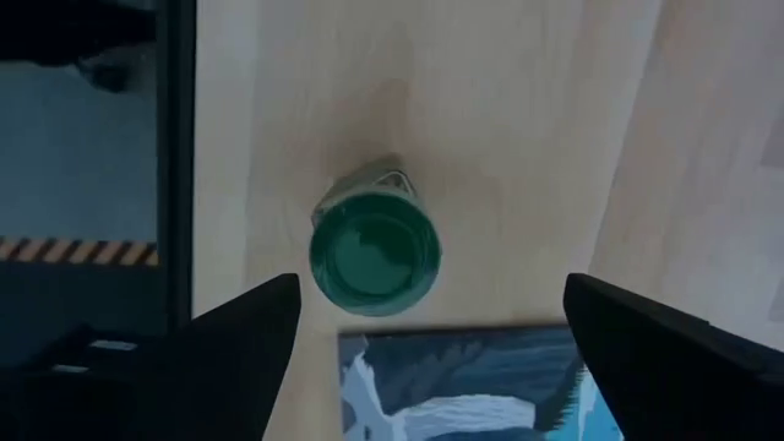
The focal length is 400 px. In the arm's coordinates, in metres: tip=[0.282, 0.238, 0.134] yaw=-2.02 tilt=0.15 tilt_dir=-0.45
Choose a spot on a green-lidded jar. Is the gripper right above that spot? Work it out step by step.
Green-lidded jar: at (374, 251)
Where the gripper would land: (428, 267)
Gap right in the image ≈ -0.017 m
Gap up in the image ≈ 0.005 m
Image right, in the arm's axes = (cos(yaw), sin(yaw)) = (cos(-2.02), sin(-2.02)) = (-0.434, -0.901)
Image up, in the arm's axes = (-sin(yaw), cos(yaw)) = (0.901, -0.434)
Move = gap right × image right + gap up × image up = -0.017 × (-0.434, -0.901) + 0.005 × (0.901, -0.434) = (0.012, 0.013) m
Target = tip + move = (0.282, 0.238) + (0.012, 0.013) = (0.294, 0.251) m
Distance to move = √(0.012² + 0.013²) = 0.018 m
Lined up (within 0.02 m)? 0.018 < 0.02, so yes
